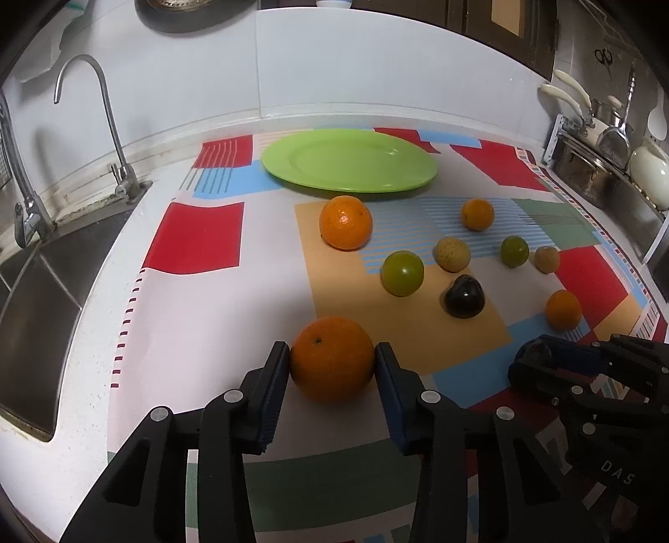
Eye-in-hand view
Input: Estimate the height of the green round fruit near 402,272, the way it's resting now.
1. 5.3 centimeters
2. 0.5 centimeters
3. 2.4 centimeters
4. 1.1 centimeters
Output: 3
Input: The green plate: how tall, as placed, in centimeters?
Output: 1.7 centimeters
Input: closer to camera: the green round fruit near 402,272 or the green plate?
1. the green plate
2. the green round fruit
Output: 2
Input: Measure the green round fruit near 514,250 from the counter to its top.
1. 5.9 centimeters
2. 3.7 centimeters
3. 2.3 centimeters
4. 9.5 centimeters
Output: 3
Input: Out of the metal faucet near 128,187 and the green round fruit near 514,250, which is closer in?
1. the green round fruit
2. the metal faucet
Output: 1
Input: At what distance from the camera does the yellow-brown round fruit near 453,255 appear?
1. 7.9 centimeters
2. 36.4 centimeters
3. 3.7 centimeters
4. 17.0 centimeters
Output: 4
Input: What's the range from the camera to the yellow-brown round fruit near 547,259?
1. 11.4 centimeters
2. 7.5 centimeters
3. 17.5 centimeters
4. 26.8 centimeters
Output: 3
